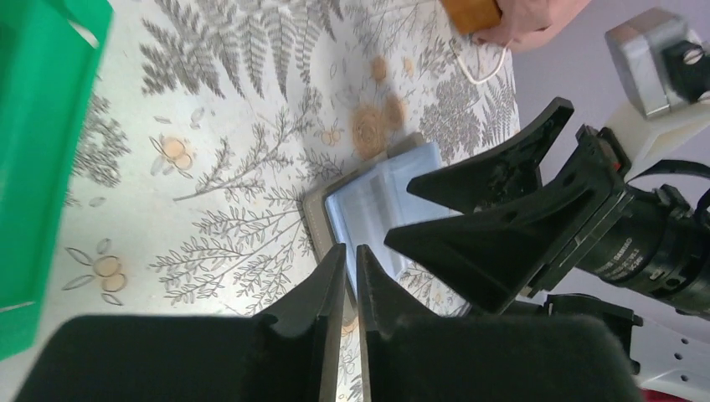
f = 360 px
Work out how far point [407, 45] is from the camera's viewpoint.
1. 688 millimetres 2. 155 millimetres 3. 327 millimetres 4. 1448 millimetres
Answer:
3
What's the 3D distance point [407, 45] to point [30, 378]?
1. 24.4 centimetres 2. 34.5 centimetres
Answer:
2
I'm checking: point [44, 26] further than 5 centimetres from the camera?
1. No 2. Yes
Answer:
2
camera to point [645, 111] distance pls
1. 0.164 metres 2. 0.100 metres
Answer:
1
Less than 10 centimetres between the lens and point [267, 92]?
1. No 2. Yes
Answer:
1
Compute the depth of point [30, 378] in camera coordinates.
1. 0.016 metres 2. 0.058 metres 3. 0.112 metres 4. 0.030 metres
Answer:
4
